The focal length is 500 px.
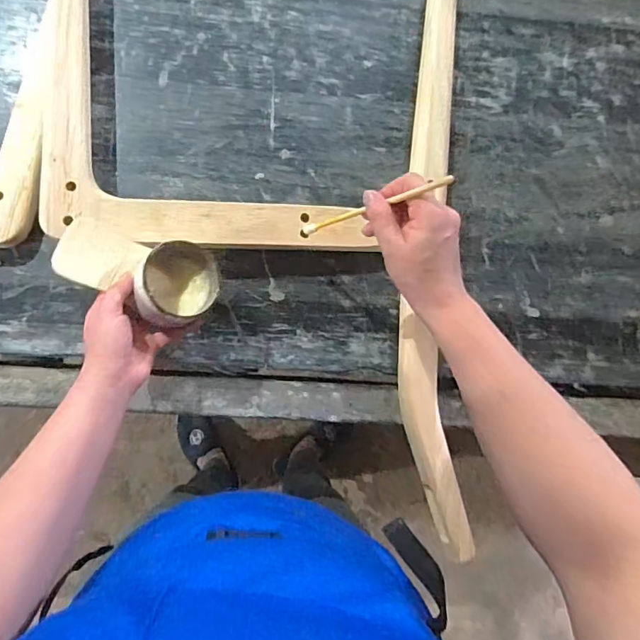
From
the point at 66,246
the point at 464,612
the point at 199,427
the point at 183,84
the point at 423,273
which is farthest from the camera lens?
the point at 464,612

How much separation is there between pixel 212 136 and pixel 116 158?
0.12 metres

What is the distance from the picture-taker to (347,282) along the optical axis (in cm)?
62.7

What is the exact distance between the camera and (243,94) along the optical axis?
61.8 cm

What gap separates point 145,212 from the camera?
0.54m

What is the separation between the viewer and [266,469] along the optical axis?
1263mm

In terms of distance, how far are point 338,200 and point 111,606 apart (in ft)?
1.64

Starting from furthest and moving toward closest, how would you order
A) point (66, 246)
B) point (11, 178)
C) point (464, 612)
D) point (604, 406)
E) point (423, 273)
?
point (464, 612) > point (604, 406) > point (11, 178) > point (66, 246) > point (423, 273)

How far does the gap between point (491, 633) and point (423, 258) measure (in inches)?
49.57

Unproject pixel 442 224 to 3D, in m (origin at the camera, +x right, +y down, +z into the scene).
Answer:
(0.097, -0.078, 0.410)

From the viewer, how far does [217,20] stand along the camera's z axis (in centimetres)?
62.1

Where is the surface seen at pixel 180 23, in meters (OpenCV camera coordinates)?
(-0.185, -0.393, 0.610)

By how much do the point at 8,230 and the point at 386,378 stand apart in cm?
48.6

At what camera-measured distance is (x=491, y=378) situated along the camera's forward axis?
1.276 feet

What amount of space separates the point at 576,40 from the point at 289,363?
598mm

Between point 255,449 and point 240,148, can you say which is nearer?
point 240,148

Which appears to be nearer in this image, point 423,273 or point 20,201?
point 423,273

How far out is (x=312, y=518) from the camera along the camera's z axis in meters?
0.46

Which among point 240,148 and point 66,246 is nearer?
point 66,246

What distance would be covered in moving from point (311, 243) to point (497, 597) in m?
1.14

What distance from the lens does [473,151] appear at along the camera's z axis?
26.35 inches

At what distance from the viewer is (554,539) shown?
36.0 centimetres

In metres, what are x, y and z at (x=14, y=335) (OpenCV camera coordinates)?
(-0.362, 0.019, 0.558)
